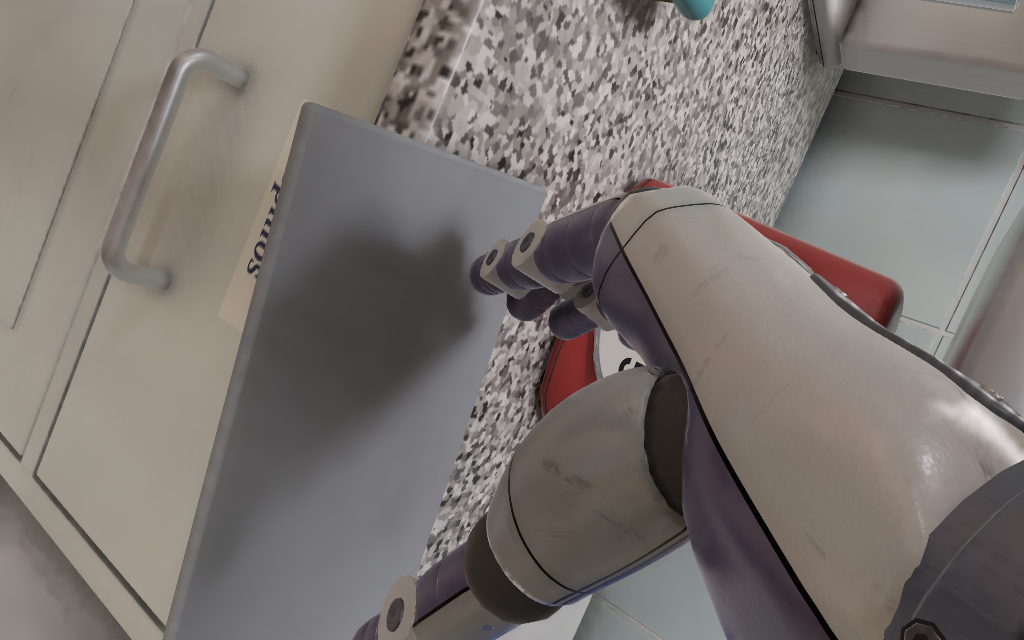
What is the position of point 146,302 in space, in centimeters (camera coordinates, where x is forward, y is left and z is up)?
(34.3, 19.1, 0.9)

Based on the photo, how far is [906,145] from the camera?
647 millimetres

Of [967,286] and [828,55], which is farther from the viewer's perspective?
[967,286]

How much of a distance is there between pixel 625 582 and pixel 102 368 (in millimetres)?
567

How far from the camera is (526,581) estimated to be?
0.373 ft

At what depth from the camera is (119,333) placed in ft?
1.153

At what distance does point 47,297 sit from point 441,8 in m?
0.310

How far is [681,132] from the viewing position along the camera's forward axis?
417 millimetres

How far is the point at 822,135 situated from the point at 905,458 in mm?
709

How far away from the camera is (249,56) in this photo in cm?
33.1

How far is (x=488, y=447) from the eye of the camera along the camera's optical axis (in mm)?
370

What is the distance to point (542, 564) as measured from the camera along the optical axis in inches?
4.31

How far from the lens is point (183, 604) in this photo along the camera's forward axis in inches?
8.83

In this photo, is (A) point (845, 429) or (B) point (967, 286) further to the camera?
(B) point (967, 286)

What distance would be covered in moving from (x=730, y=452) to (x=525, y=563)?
4.6cm

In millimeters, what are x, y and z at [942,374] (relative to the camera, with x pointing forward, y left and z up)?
(81, -53, -7)

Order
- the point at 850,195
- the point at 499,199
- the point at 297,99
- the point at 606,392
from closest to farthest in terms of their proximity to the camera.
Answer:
the point at 606,392, the point at 499,199, the point at 297,99, the point at 850,195

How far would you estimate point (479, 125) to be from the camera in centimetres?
26.1

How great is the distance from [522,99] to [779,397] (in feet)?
0.729

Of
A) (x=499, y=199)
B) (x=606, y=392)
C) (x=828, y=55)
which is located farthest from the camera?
(x=828, y=55)

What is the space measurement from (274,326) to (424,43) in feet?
0.393

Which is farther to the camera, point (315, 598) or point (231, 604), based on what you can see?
point (315, 598)

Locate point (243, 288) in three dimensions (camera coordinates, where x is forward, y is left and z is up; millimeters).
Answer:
(307, 125, 15)
